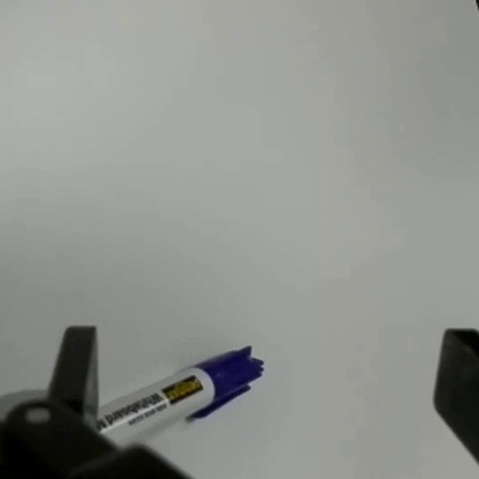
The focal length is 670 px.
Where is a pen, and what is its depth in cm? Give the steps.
Location: (186, 397)
Edge pixels: (172, 375), (189, 419)
Apparent size = sqrt((189 - 172)^2 + (419 - 375)^2) = 47 px
Real size: about 1.8 cm
Depth = focal length * real size / apparent size = 670 * 1.8 / 47 = 25.7 cm
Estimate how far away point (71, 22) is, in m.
0.233
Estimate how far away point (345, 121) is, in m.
0.404
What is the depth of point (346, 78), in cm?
41.7
